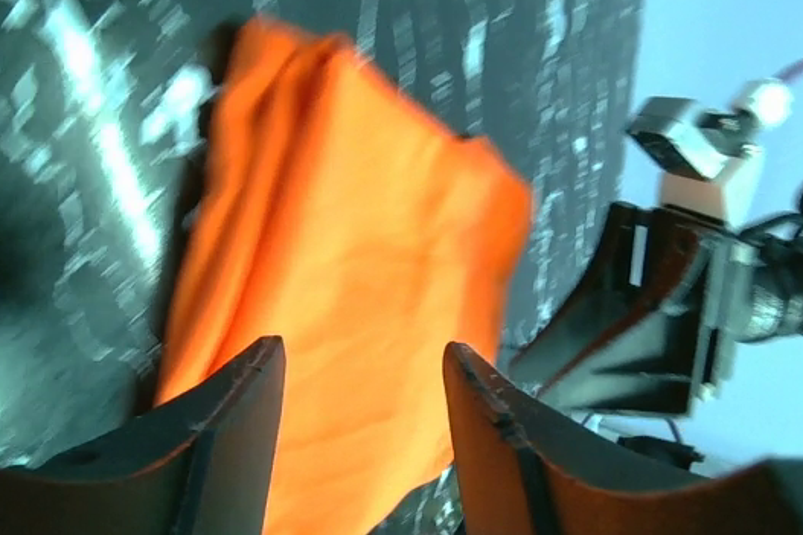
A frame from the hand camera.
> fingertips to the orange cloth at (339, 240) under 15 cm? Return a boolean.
true
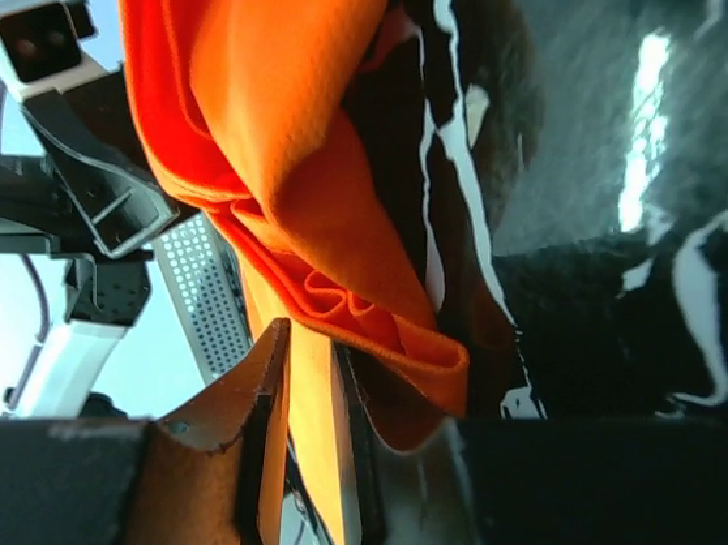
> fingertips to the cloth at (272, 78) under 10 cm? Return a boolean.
true
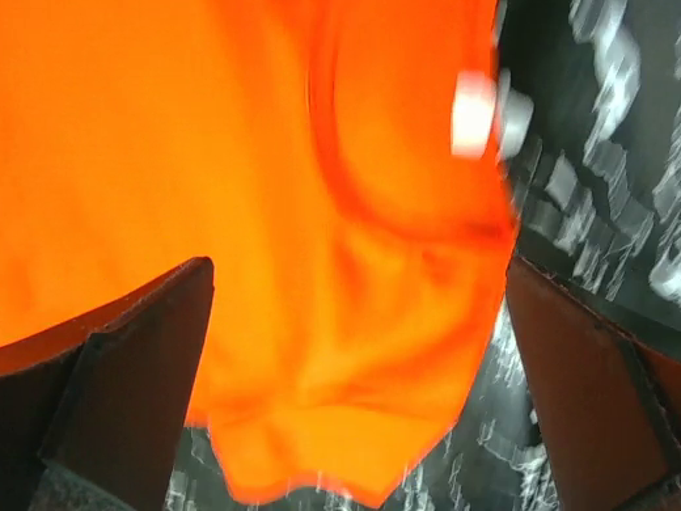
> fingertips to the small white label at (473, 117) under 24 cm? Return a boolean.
true
